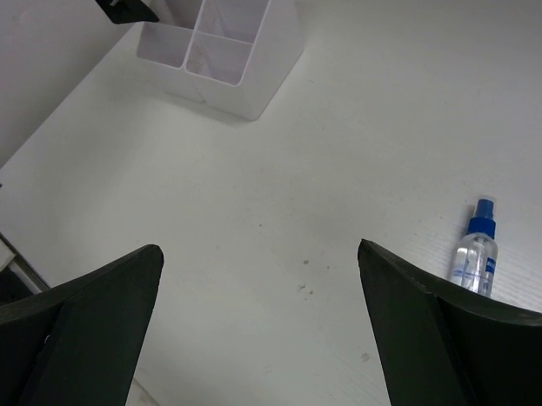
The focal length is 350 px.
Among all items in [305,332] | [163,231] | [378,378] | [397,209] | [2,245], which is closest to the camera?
[378,378]

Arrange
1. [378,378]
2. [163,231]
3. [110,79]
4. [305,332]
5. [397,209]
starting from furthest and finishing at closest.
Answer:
[110,79]
[163,231]
[397,209]
[305,332]
[378,378]

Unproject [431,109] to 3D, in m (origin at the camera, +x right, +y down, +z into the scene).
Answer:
(0.189, -0.111, 0.405)

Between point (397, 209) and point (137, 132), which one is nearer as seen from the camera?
point (397, 209)

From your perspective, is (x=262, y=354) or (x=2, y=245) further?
(x=2, y=245)

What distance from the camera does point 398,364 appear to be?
0.103m

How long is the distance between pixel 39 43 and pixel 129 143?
0.253m

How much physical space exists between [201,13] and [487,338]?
1.559ft

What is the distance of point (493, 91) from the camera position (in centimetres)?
39.3

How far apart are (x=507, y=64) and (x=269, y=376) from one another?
0.441m

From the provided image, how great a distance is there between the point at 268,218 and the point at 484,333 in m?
0.344

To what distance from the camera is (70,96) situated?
60.4 centimetres

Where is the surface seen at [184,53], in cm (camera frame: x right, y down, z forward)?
(-12.4, -21.5, 49.4)

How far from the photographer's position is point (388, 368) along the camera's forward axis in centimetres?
11.2

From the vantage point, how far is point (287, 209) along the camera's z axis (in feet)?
1.314

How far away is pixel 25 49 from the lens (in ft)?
1.830

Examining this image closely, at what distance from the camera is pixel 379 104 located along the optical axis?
42.7cm

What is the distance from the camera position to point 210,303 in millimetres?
378

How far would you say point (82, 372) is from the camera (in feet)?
0.285

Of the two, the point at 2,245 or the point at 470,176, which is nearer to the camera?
the point at 470,176

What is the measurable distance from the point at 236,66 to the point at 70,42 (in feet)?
1.174

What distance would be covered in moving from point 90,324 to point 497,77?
1.558 ft

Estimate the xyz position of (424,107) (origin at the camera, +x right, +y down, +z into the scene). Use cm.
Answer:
(18.4, -11.4, 40.8)
